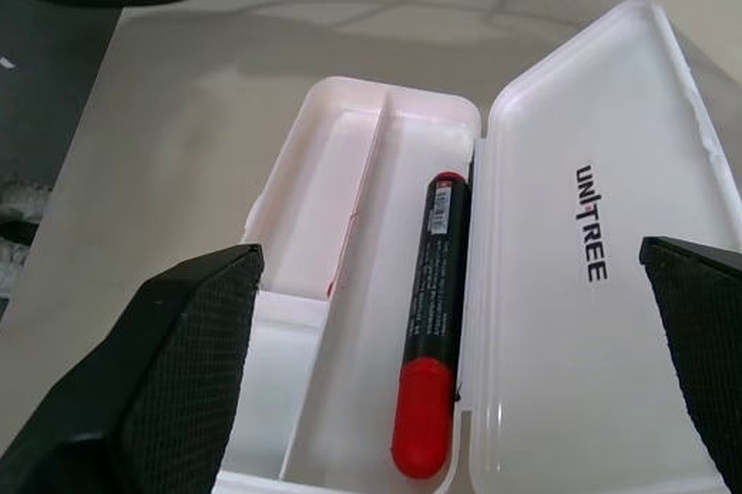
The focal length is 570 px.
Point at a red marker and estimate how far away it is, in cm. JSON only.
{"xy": [422, 436], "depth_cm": 18.5}
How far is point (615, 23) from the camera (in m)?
0.252
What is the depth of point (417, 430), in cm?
18.6
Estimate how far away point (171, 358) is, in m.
0.065
